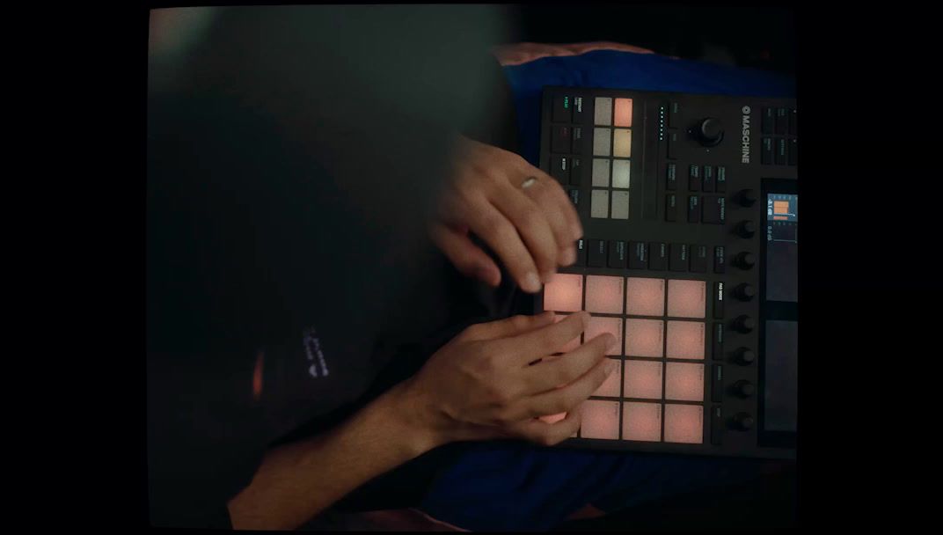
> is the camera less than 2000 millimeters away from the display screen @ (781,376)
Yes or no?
Yes
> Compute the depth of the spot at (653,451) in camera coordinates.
905 millimeters.
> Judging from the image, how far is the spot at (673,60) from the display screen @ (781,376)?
Estimated: 298 millimeters.
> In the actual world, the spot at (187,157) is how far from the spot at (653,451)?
approx 478 millimeters
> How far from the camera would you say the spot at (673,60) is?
Approximately 977 millimeters.
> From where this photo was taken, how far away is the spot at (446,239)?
Estimated at 937 millimeters.
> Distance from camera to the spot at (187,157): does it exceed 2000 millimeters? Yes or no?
No
